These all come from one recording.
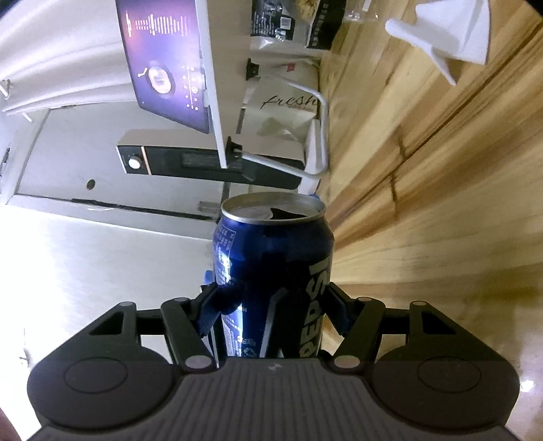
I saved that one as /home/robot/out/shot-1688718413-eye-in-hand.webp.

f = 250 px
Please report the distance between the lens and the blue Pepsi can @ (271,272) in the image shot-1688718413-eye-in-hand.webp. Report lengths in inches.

4.1

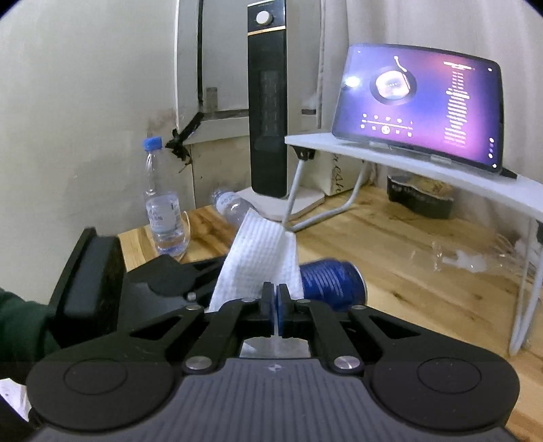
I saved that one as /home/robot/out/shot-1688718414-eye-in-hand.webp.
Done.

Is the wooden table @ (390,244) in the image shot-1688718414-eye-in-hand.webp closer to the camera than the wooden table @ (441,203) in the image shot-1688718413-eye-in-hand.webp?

no

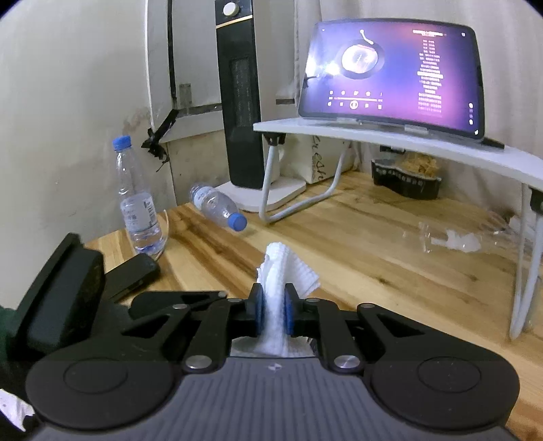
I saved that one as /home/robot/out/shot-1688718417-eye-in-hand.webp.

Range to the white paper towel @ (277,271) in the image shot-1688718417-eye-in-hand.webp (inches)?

5.2

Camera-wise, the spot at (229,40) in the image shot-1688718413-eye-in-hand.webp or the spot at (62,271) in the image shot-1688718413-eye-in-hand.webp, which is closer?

spot at (229,40) in the image shot-1688718413-eye-in-hand.webp

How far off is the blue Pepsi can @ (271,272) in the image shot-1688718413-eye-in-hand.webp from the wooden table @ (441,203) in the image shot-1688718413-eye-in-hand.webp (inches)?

5.1

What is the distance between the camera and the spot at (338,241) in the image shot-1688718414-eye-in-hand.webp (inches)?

19.0

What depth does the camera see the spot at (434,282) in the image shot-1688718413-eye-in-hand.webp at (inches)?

5.7

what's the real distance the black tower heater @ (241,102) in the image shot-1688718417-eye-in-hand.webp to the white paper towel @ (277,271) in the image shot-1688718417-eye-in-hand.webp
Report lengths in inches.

19.5

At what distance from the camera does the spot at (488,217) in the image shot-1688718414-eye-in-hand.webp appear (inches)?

19.4

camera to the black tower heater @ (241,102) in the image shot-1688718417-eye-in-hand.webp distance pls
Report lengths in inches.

20.1

